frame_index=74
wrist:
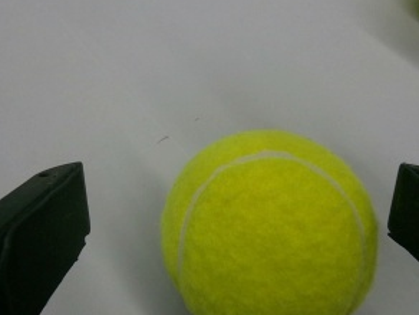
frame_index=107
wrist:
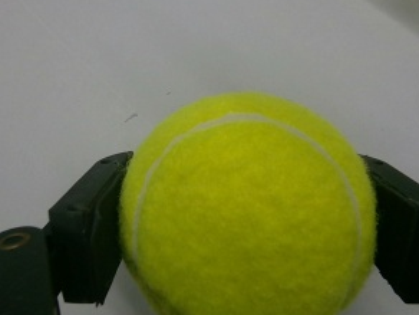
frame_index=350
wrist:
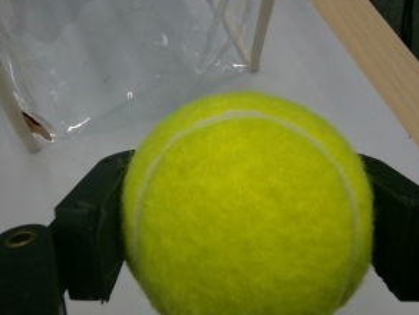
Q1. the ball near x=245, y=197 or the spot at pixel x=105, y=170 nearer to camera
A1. That would be the ball near x=245, y=197.

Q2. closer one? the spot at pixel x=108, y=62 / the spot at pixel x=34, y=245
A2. The closer one is the spot at pixel x=34, y=245.

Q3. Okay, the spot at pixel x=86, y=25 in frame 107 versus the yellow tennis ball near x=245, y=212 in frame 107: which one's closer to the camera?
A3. I'd say the yellow tennis ball near x=245, y=212 in frame 107.

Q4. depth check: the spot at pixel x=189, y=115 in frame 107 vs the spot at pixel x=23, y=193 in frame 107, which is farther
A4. The more distant is the spot at pixel x=23, y=193 in frame 107.

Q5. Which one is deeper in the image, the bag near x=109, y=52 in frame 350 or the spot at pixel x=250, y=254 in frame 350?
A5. My answer is the bag near x=109, y=52 in frame 350.

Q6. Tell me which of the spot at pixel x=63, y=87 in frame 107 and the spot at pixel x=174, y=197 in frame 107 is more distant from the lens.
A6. The spot at pixel x=63, y=87 in frame 107 is further.

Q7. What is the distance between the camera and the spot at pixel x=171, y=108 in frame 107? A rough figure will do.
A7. About 135mm from the camera.

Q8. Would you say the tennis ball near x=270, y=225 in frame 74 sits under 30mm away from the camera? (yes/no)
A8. no

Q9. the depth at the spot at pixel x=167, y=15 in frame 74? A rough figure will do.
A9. Depth: 182mm.

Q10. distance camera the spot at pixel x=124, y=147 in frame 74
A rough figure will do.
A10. The camera is 153mm from the spot at pixel x=124, y=147 in frame 74.

